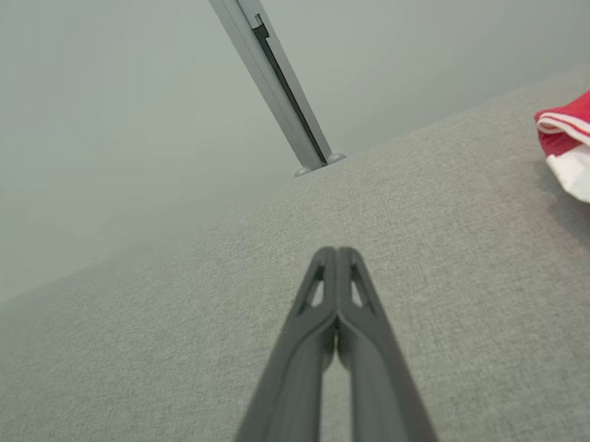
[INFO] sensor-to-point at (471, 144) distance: 29.9cm
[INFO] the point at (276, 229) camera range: 33.9cm
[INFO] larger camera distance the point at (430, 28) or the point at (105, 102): the point at (105, 102)
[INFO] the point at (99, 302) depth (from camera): 40.6cm
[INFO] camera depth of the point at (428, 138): 35.4cm
